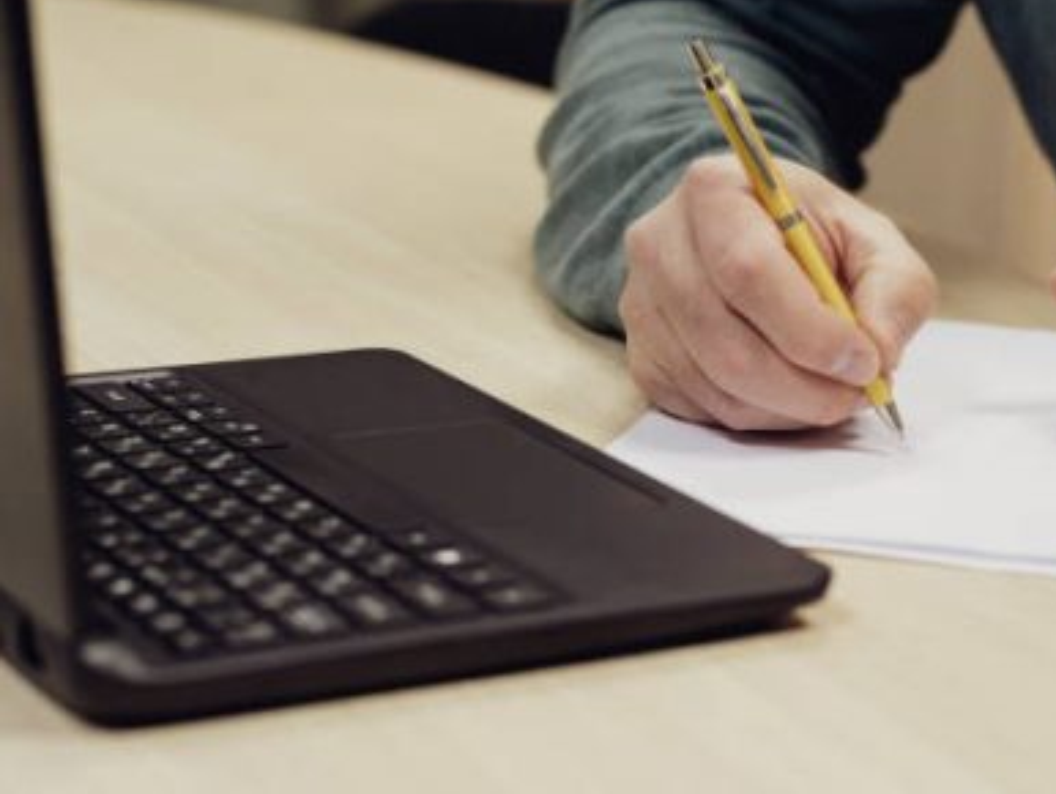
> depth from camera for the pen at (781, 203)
Approx. 1.159 m
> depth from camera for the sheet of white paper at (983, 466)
Approx. 1.134 m
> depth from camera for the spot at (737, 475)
Approx. 1.125 m
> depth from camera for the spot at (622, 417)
Approx. 1.196 m
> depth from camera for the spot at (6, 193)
Approx. 0.870 m
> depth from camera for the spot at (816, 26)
Approx. 1.549 m
